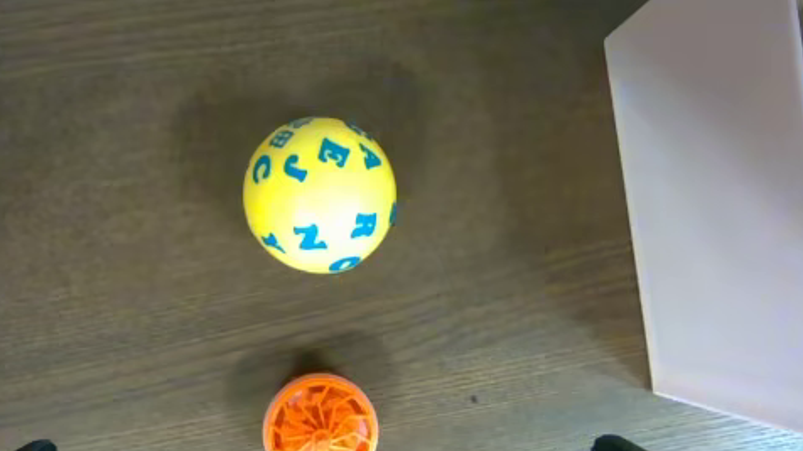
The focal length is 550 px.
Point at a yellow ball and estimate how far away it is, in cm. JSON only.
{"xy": [319, 186], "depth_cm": 21.0}
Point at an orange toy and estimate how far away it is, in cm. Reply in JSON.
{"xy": [319, 428], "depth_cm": 24.0}
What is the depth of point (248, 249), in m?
0.272
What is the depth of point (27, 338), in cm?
26.6
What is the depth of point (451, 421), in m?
0.272
